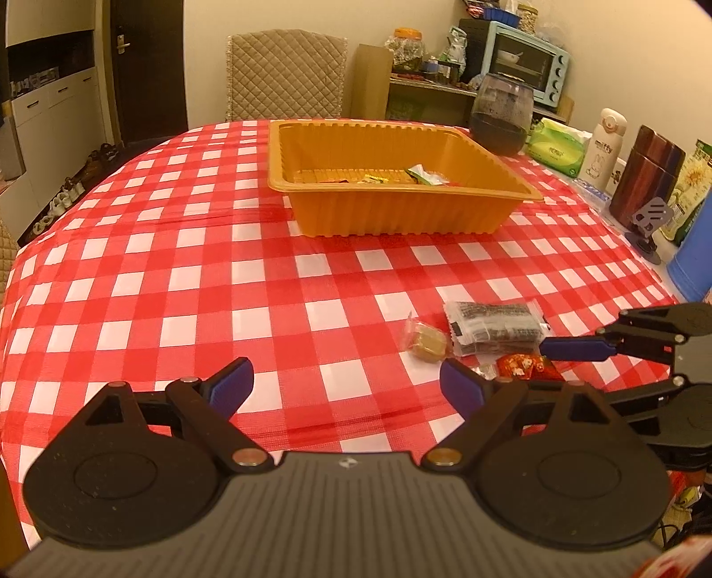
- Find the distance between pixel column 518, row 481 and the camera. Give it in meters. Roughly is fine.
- 0.05 meters.
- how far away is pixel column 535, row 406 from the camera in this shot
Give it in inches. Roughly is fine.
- 3 inches.
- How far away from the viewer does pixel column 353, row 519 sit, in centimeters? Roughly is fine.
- 4 centimeters.
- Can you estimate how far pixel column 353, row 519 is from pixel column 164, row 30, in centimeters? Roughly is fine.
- 320 centimeters.
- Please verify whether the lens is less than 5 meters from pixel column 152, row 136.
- Yes.
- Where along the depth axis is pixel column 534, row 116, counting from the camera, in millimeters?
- 1175 millimeters.
